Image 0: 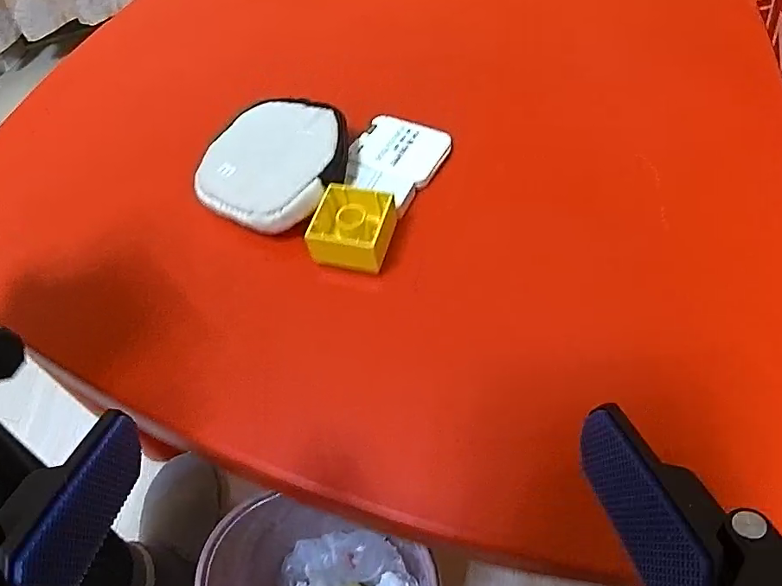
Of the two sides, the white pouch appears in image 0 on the left.
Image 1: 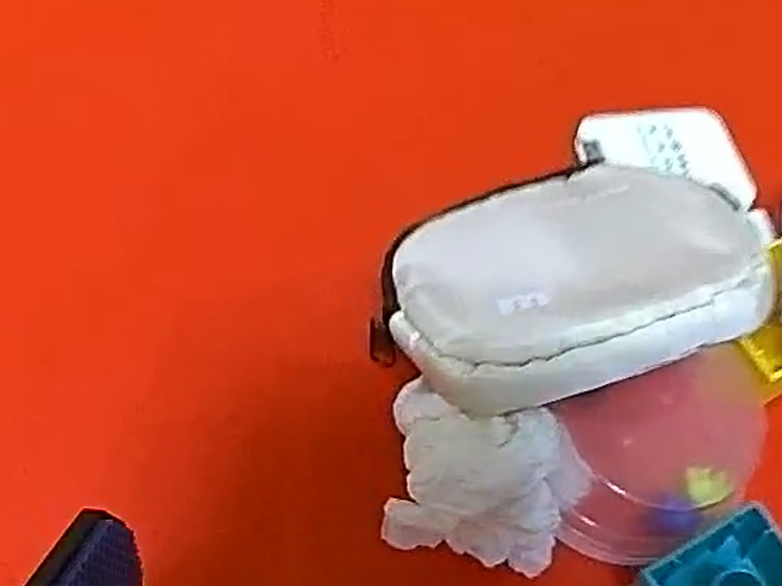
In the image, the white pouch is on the right.
